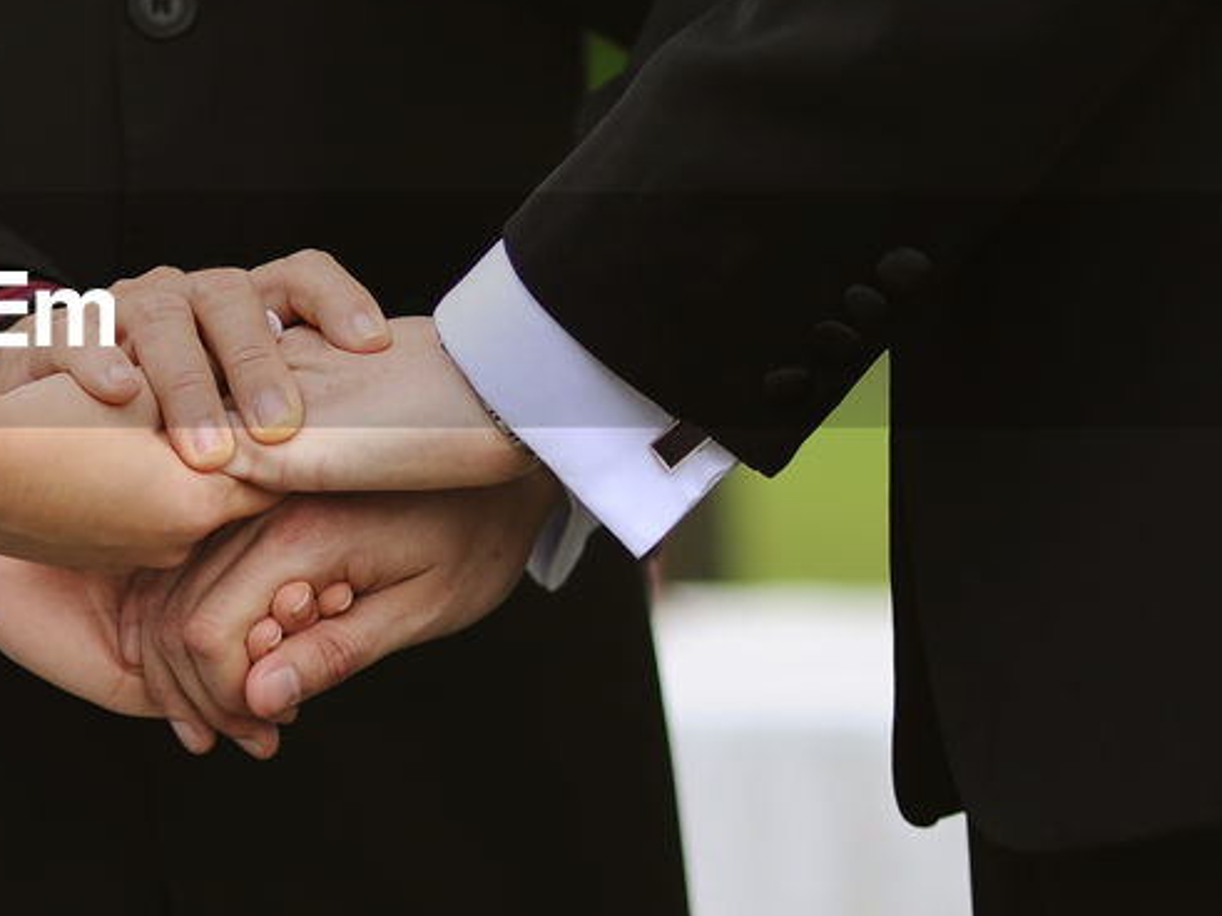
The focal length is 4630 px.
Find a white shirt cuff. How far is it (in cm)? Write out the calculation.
Pixel: (571, 414)
Edge pixels: (461, 282), (668, 533)
Apparent size = sqrt((668 - 461)^2 + (533 - 282)^2) = 325 px
Actual size: about 10.8 cm
Distance = focal length * actual size / apparent size = 4630 * 10.8 / 325 = 153.9 cm
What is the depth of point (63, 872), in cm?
160.2
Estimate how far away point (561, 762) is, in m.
1.65
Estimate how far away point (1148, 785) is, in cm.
131.7
